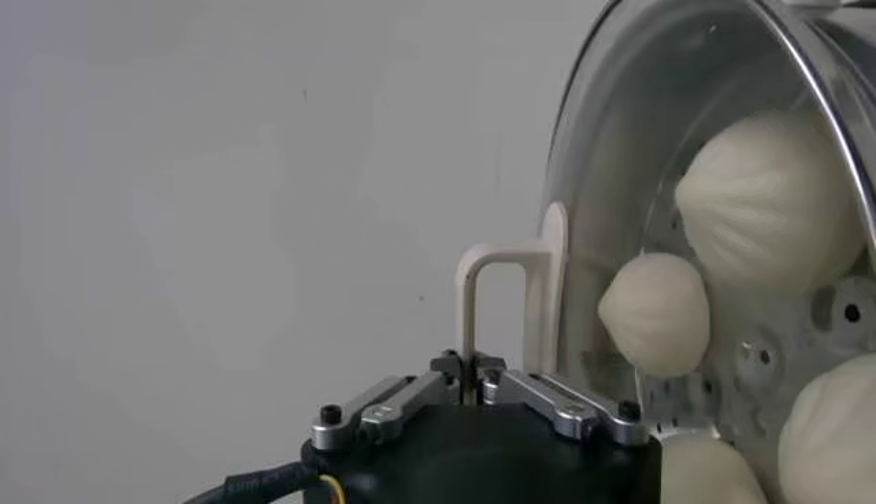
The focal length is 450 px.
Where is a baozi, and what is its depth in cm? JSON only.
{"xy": [654, 303], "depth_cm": 26.3}
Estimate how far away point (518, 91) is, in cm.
49.4
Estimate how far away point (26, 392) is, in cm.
58.2
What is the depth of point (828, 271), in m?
0.17
